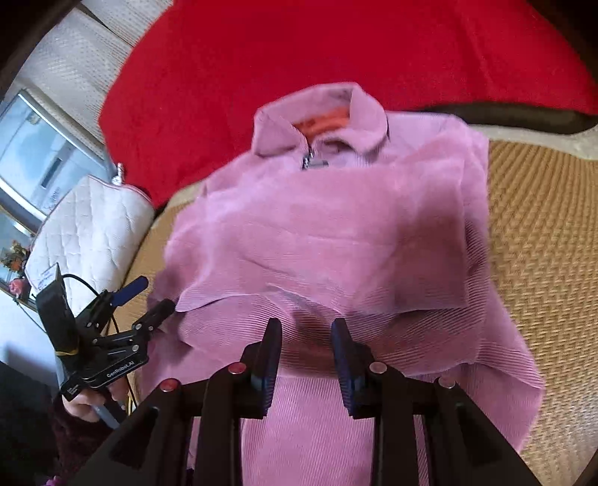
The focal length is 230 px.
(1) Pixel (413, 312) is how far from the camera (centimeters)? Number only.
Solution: 11
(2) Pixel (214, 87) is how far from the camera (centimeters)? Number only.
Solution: 31
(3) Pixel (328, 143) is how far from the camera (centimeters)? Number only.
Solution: 21
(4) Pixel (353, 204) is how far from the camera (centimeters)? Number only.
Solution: 15
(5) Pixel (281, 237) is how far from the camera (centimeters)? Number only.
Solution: 16
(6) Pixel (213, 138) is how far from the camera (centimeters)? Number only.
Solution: 37
